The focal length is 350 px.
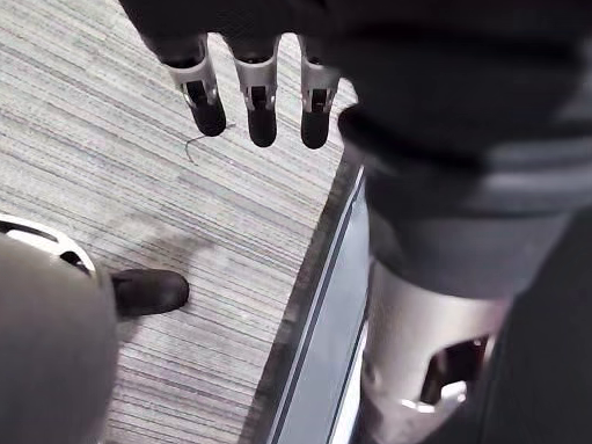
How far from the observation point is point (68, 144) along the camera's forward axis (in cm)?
52.4

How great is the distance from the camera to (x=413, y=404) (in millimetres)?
94

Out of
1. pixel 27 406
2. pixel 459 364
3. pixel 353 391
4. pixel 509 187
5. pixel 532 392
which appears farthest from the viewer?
pixel 532 392

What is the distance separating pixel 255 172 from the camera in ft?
2.030

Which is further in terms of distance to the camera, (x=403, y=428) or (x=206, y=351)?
(x=206, y=351)

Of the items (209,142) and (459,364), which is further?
(209,142)

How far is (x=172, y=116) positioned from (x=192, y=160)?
3.16 inches

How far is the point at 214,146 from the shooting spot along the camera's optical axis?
0.601 meters

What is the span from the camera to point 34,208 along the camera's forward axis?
497 millimetres

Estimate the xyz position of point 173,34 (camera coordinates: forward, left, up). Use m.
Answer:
(0.085, 0.029, 0.045)

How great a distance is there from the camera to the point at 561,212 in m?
0.064

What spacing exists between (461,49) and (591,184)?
0.109 feet

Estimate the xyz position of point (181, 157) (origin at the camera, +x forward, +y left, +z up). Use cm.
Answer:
(57.9, 18.8, 10.6)

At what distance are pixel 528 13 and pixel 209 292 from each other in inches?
21.85

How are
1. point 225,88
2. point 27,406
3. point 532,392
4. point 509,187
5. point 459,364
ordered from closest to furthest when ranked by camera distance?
1. point 509,187
2. point 459,364
3. point 27,406
4. point 532,392
5. point 225,88

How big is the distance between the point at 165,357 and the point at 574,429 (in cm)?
55.9

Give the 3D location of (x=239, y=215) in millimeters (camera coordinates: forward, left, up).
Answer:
(595, 96, 12)

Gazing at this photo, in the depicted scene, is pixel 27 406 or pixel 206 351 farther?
pixel 206 351

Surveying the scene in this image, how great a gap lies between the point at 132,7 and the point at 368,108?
0.188 ft

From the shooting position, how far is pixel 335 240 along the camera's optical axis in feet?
1.661

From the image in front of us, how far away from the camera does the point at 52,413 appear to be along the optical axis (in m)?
0.132

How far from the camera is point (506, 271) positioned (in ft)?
0.236

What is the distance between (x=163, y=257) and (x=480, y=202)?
0.538m
